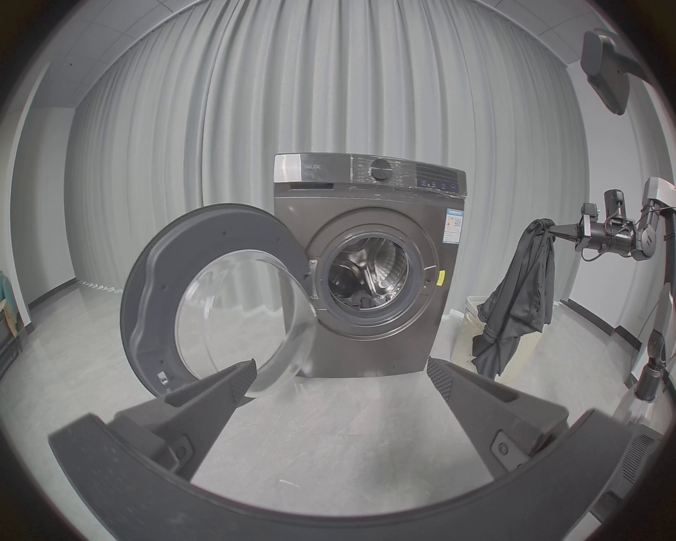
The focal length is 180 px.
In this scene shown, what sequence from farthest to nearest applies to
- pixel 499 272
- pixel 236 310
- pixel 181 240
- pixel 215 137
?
pixel 499 272 → pixel 215 137 → pixel 236 310 → pixel 181 240

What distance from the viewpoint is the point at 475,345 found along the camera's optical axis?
1.866 feet

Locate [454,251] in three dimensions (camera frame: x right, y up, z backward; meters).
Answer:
(0.394, 0.062, -0.552)

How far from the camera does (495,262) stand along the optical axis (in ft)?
3.492

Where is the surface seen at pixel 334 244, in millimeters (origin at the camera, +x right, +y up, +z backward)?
(-10, 73, -543)

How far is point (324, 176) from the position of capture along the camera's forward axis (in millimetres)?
462

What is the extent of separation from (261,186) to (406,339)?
107.1cm

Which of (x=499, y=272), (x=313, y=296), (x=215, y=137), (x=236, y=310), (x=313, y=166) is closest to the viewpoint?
(x=236, y=310)

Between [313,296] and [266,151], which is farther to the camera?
[266,151]

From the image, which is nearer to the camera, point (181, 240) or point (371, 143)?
point (181, 240)

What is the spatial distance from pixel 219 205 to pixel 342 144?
0.890 m

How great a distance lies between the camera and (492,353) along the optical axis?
0.499m

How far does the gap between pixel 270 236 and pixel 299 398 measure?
640mm

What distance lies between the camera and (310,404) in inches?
23.86

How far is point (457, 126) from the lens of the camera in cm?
81.1

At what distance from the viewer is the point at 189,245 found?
0.753 ft

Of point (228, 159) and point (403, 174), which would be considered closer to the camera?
point (403, 174)

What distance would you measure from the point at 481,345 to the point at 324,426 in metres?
0.645

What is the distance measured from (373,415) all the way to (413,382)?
24.9 centimetres

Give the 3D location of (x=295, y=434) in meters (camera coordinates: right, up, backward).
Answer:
(-0.143, -0.568, -0.486)

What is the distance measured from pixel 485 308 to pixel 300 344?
2.077ft

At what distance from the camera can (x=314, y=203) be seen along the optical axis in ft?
1.621

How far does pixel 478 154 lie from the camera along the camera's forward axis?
0.839 meters
